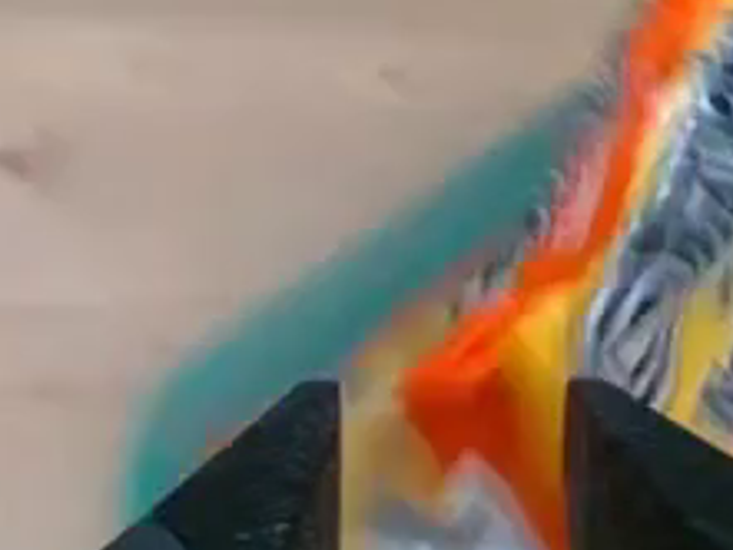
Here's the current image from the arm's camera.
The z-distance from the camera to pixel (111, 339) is 21 centimeters.
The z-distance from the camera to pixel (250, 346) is 22 centimeters.
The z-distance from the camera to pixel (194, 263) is 23 centimeters.
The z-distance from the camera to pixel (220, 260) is 23 centimeters.
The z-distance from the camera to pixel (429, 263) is 25 centimeters.
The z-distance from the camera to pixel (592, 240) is 15 centimeters.
